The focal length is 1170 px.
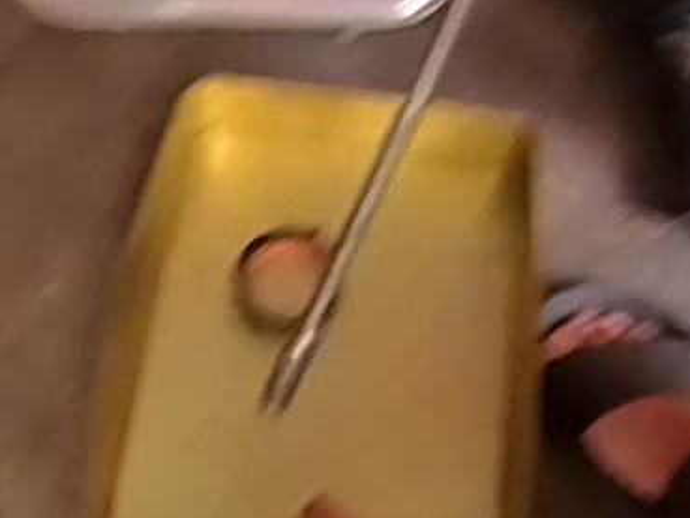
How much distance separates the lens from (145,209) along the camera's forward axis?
2.204 feet

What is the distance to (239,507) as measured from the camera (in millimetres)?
607

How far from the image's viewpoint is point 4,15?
2.454ft

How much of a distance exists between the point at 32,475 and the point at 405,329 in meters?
0.215

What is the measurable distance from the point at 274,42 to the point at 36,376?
252 millimetres

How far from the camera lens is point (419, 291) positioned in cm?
68.0

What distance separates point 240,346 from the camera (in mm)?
651

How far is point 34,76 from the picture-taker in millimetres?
732

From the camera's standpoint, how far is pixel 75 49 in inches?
28.90

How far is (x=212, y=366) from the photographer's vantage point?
2.115 feet

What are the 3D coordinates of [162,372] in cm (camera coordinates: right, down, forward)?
(-9.9, 6.2, 64.3)

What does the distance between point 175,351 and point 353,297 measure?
10.2 cm

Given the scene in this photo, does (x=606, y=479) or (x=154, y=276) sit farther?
(x=154, y=276)

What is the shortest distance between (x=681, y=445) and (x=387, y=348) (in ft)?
0.547

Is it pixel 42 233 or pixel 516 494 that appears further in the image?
pixel 42 233

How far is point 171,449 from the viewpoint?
2.057ft

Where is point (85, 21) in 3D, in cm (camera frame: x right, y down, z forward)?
(-16.4, -15.0, 73.7)

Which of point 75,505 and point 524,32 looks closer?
point 75,505

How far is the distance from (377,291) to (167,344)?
121 mm

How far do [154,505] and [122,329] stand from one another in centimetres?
9.9

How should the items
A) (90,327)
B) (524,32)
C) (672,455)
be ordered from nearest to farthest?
(672,455) < (90,327) < (524,32)

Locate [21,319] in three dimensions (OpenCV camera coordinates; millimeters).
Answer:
(-179, 33, 654)

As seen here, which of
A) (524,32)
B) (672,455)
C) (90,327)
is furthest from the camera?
(524,32)
